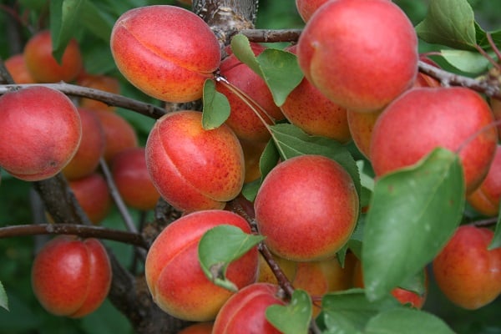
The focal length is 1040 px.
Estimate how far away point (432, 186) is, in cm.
41.1
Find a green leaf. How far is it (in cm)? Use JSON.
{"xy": [410, 220], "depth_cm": 40.9}
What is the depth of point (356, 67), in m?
0.433
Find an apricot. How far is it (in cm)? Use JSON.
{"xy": [436, 130], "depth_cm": 41.8}
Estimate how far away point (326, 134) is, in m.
0.516
